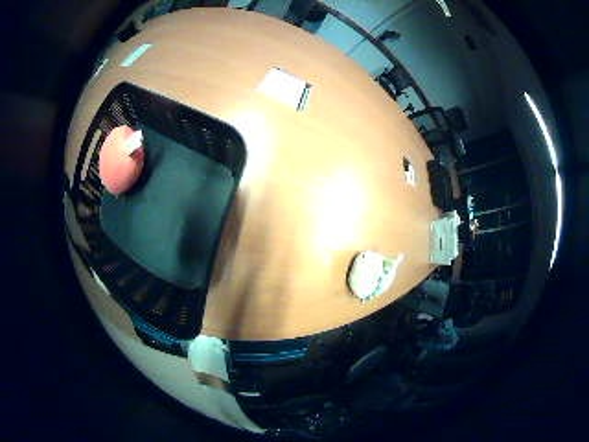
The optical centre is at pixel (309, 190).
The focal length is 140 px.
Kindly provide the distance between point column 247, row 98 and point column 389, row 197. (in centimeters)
62.1 centimeters

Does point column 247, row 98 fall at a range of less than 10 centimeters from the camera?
No

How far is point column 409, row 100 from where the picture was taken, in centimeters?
220.8 centimeters

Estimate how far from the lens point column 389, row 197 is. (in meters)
0.532 meters

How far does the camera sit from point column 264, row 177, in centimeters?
29.7 centimeters

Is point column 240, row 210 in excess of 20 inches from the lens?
No

